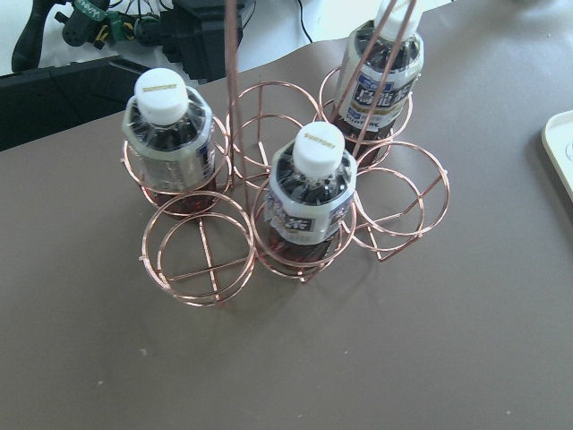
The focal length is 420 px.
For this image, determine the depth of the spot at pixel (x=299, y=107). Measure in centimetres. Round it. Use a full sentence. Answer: Judging by eye, the spot at pixel (x=299, y=107) is 50 centimetres from the camera.
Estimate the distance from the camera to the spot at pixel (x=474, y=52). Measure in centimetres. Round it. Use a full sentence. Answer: The depth of the spot at pixel (x=474, y=52) is 55 centimetres.
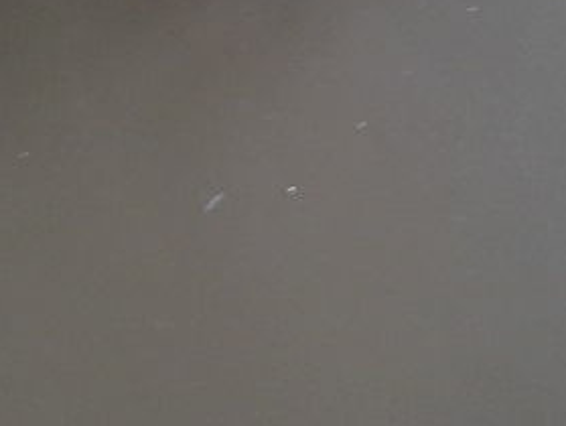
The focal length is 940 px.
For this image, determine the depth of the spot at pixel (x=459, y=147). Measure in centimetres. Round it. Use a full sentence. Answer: Judging by eye, the spot at pixel (x=459, y=147) is 41 centimetres from the camera.
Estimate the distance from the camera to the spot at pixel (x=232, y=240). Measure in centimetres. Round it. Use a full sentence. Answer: The depth of the spot at pixel (x=232, y=240) is 40 centimetres.
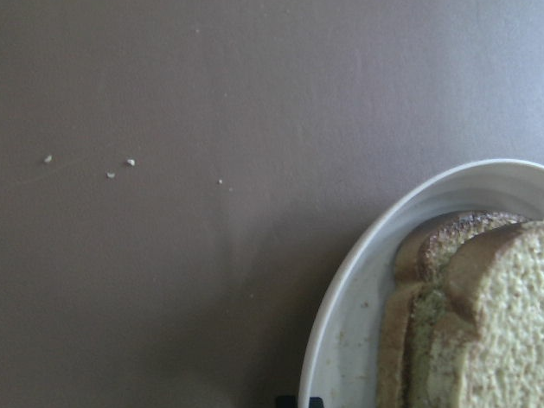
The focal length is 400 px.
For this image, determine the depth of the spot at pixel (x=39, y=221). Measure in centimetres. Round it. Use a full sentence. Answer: Judging by eye, the spot at pixel (x=39, y=221) is 14 centimetres from the camera.
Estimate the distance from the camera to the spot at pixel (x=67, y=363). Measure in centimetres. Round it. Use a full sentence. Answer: The depth of the spot at pixel (x=67, y=363) is 14 centimetres.
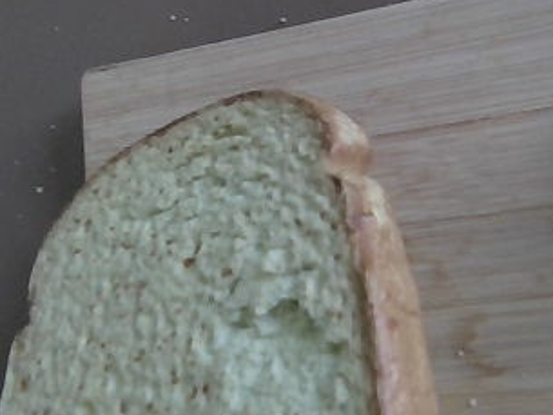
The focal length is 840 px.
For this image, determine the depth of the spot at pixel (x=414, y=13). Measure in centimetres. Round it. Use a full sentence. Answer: Judging by eye, the spot at pixel (x=414, y=13) is 23 centimetres from the camera.
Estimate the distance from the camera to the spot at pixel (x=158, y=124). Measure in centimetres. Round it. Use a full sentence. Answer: The depth of the spot at pixel (x=158, y=124) is 26 centimetres.
